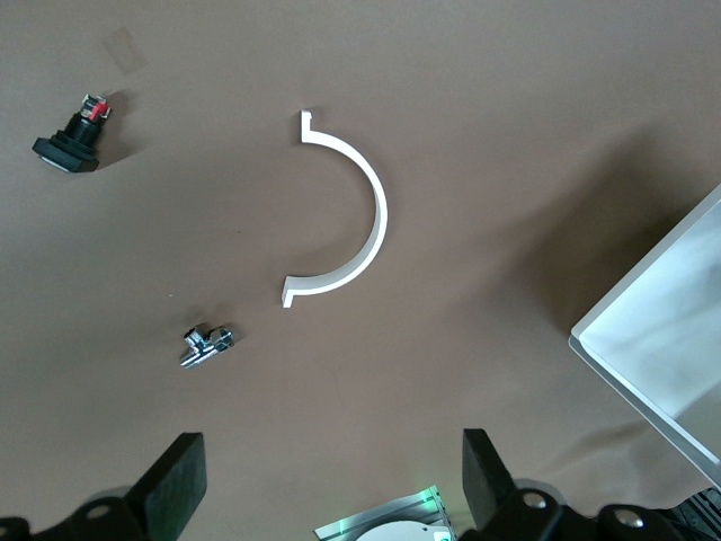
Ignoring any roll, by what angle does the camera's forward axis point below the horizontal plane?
Approx. 63°.
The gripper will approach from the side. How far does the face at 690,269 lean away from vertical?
Approx. 80°.
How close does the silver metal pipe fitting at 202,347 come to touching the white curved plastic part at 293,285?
Approx. 7 cm.
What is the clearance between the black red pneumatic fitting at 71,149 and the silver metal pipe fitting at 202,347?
Approx. 18 cm.
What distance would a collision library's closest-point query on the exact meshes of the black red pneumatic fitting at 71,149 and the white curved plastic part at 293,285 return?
Approx. 15 cm.
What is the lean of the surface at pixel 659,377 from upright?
Approx. 1°.
